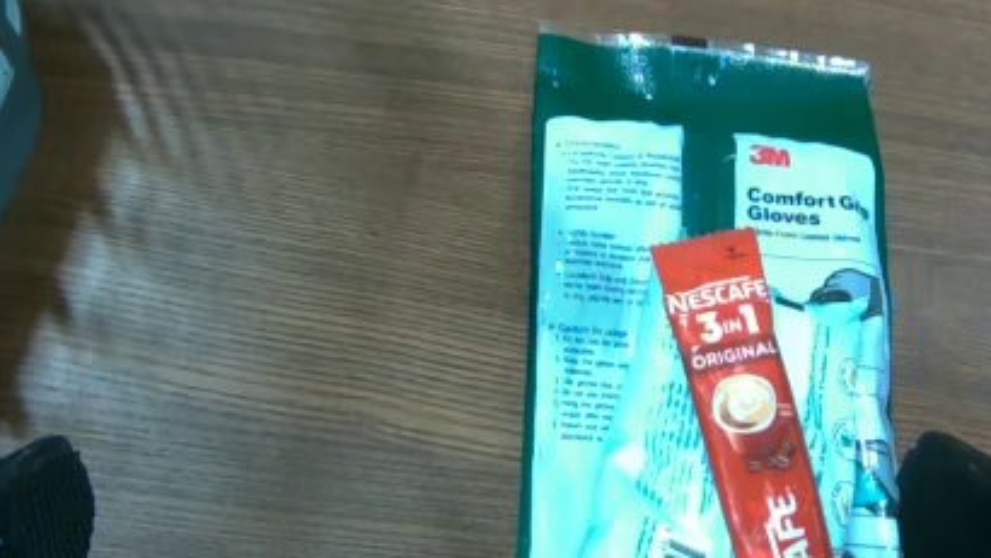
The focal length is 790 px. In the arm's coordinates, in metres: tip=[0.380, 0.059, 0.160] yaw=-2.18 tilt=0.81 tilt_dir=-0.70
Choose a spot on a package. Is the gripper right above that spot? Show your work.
Package: at (704, 138)
Spot straight below the gripper: (445, 485)
Gap right in the picture ≈ 0.091 m
Gap up in the picture ≈ 0.122 m
Picture right, in the arm's axes = (cos(yaw), sin(yaw)) = (cos(-2.18), sin(-2.18)) = (-0.572, -0.820)
Picture up, in the arm's axes = (-sin(yaw), cos(yaw)) = (0.820, -0.572)
Move = gap right * picture right + gap up * picture up = 0.091 * (-0.572, -0.820) + 0.122 * (0.820, -0.572) = (0.048, -0.144) m
New position = tip + move = (0.380, 0.059) + (0.048, -0.144) = (0.428, -0.085) m
Distance to move = sqrt(0.048^2 + (-0.144)^2) = 0.152 m
Lined up (within 0.02 m)? 0.152 >= 0.02, so no
